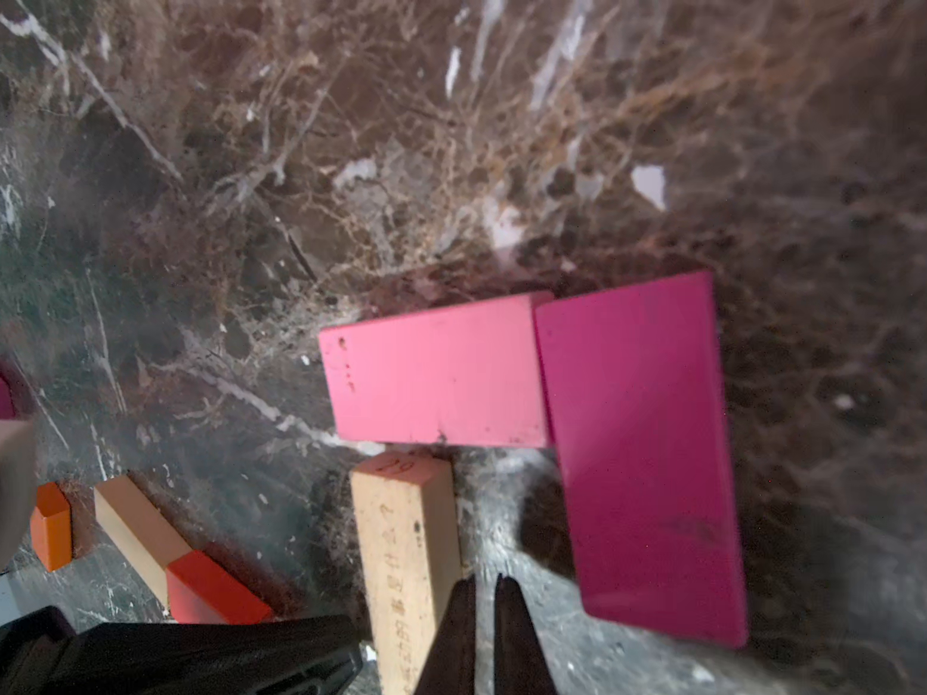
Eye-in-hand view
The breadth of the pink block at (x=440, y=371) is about 2.8 cm.
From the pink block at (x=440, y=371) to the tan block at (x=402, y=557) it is 5.1 cm.
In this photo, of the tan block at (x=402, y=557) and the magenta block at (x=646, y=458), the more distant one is the tan block.
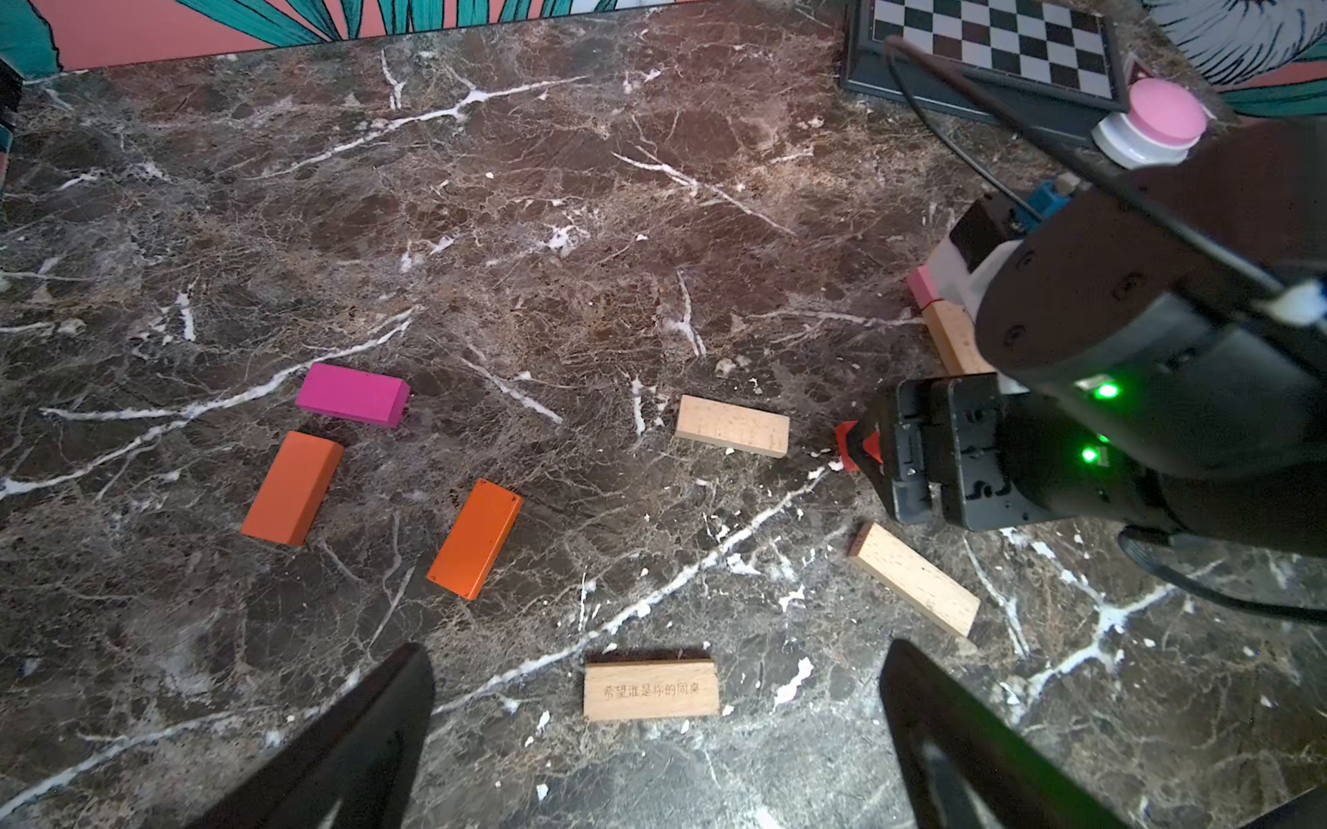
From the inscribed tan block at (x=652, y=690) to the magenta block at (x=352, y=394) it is 25.1 cm.
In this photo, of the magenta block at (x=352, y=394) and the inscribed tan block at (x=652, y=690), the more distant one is the magenta block.
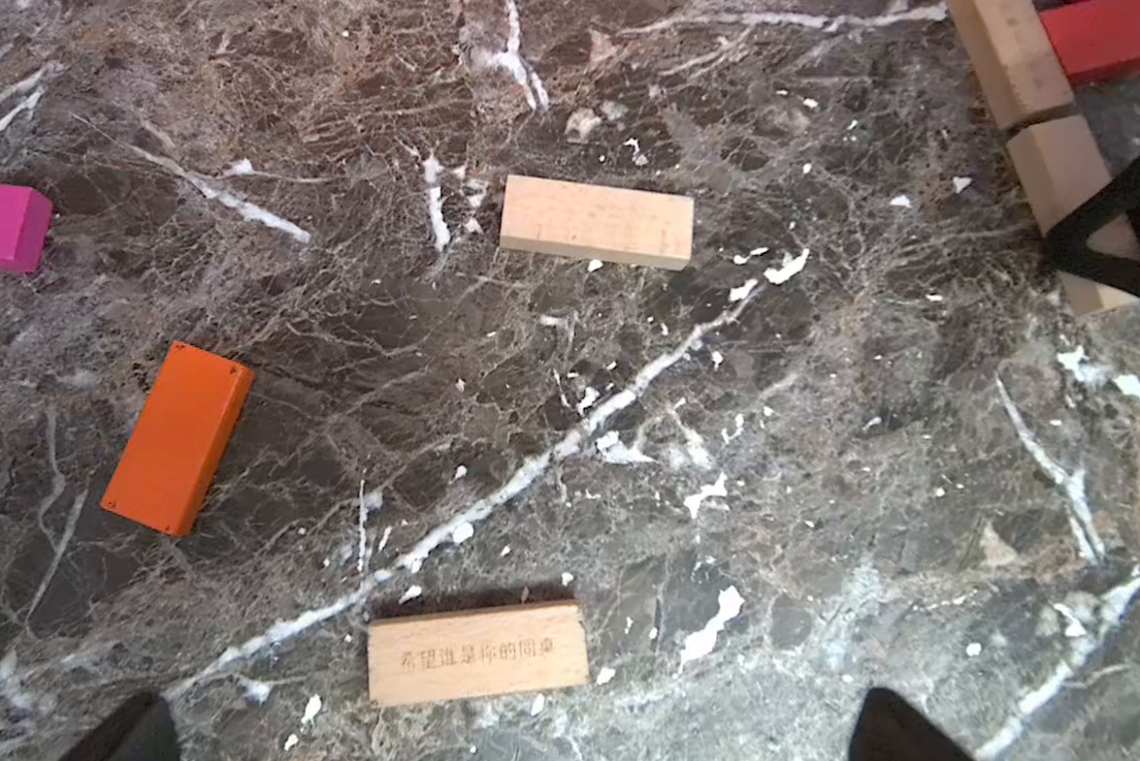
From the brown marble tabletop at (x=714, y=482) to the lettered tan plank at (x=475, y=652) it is 10.6 cm.
